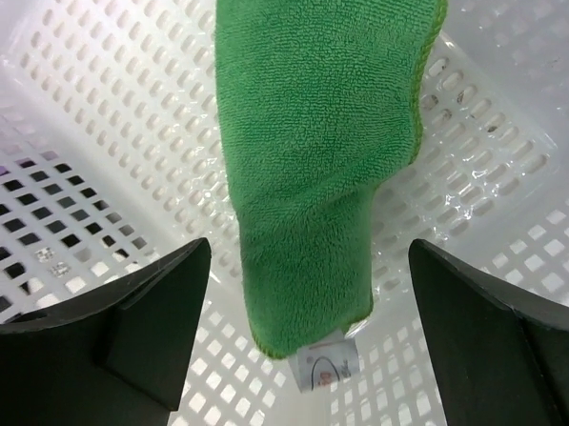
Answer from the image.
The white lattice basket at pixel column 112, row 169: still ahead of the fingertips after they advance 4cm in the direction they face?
Yes

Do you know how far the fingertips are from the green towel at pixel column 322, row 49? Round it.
~7cm

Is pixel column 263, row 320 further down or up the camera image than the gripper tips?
Down

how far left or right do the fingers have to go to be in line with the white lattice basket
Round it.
Left by 13cm

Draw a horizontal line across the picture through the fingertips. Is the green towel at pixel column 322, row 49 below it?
No

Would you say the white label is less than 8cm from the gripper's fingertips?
Yes

